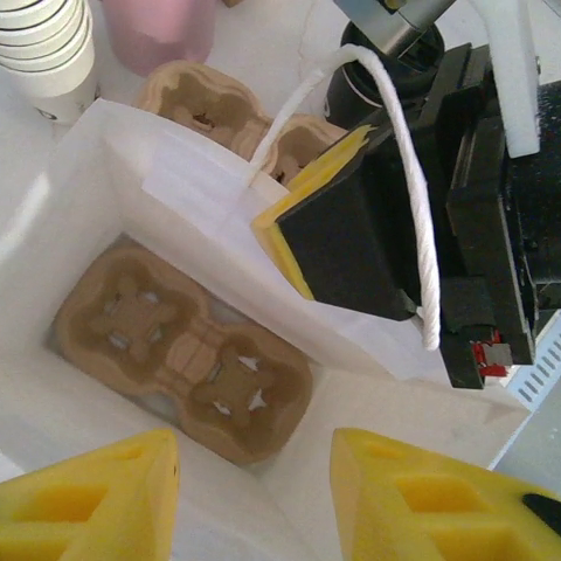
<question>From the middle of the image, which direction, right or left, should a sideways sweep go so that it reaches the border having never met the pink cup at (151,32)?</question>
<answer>right</answer>
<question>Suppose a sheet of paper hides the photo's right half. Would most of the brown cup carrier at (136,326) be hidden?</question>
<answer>no</answer>
